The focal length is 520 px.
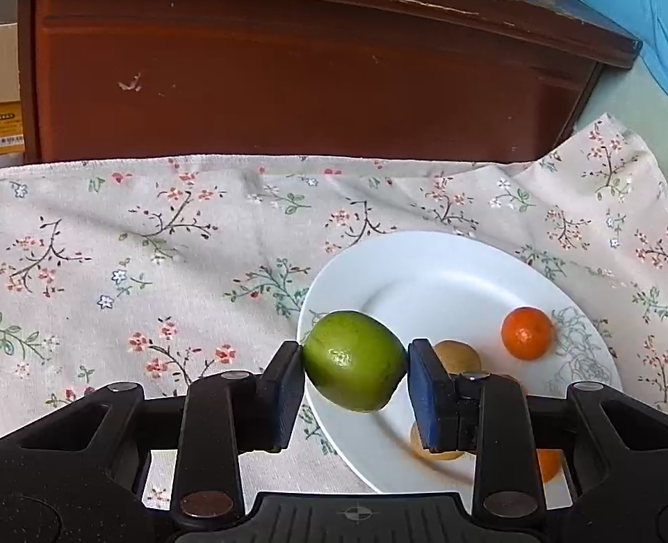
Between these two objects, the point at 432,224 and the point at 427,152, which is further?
the point at 427,152

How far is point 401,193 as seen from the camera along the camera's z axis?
0.391 meters

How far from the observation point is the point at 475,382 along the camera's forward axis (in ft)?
0.359

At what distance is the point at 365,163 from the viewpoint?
15.21 inches

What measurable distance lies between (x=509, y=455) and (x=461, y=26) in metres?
0.319

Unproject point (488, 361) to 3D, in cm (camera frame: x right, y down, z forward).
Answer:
(8.9, 5.4, 29.1)

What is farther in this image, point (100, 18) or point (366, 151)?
point (366, 151)

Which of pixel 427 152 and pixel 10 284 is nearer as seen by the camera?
pixel 10 284

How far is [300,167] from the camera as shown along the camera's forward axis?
1.196 ft

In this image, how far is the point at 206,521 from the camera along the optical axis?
0.062m

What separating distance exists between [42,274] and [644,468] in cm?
28.7

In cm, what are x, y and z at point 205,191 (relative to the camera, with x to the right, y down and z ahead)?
(-8.3, -5.1, 32.5)

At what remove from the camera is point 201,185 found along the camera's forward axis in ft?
1.075

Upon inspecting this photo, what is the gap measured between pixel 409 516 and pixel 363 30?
11.99 inches

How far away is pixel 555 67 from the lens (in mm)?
371

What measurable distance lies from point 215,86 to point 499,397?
27.4 centimetres

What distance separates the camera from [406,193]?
1.293 ft
